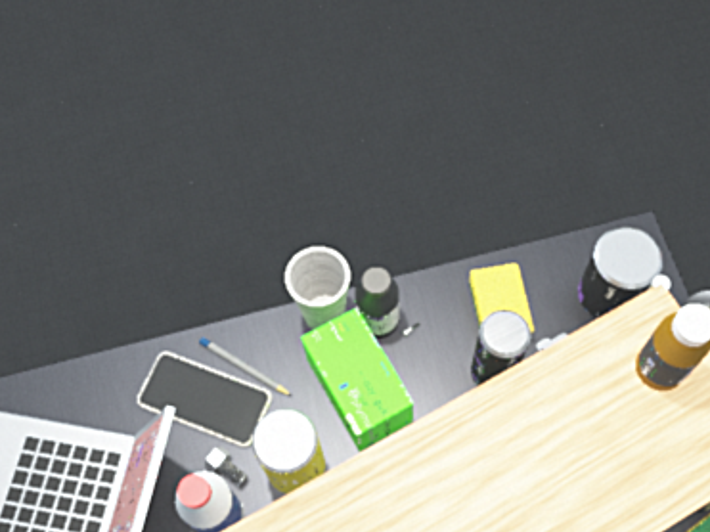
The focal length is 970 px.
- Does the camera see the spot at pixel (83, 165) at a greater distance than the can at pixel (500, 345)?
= Yes.
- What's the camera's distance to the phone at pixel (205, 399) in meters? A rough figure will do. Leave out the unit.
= 1.10
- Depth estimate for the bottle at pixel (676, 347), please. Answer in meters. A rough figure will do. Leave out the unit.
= 0.76
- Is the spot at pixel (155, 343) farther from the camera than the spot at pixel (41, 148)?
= No.
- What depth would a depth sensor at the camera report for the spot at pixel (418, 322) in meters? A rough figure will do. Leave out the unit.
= 1.13
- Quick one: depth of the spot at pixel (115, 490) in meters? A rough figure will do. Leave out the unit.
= 1.06
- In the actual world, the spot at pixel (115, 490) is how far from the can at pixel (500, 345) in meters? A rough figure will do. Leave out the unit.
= 0.45
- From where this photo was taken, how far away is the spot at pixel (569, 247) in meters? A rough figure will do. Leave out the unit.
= 1.17
